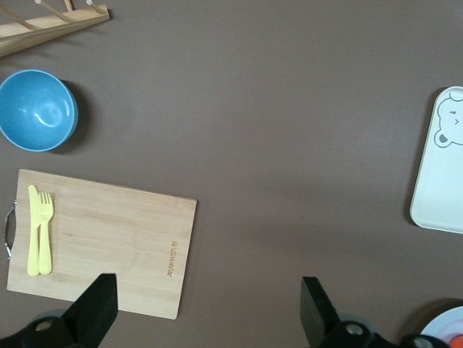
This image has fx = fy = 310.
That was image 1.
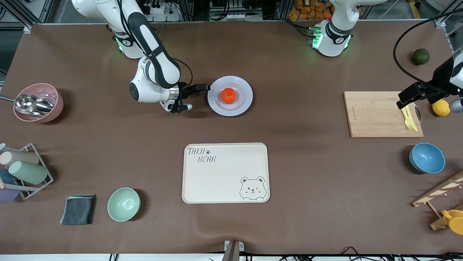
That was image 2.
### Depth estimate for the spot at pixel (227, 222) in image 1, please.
It's 593 millimeters away.

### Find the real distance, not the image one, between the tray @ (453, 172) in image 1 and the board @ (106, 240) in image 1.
approx 662 millimeters

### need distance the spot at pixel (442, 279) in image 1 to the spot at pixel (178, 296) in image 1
Close to 517 millimeters.

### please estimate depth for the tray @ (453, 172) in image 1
The depth is 586 millimeters.

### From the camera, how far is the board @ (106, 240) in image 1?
Approximately 581 millimeters.

